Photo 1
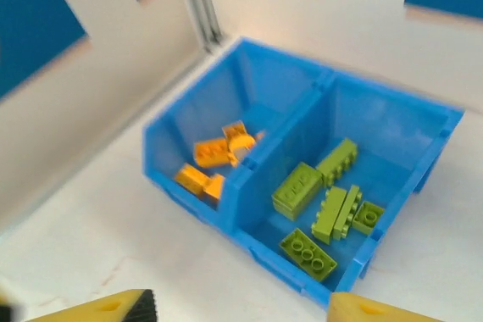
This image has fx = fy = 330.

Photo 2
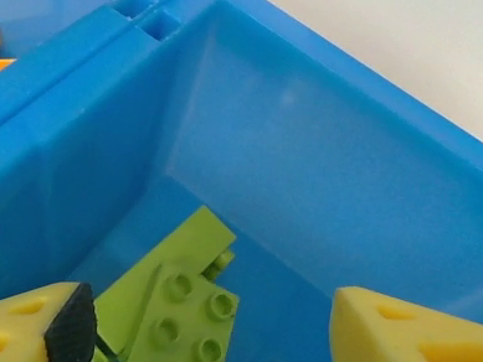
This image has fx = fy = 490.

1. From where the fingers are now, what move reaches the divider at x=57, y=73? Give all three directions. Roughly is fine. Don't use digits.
thirty-nine millimetres left, then thirty millimetres up, then fifty millimetres forward
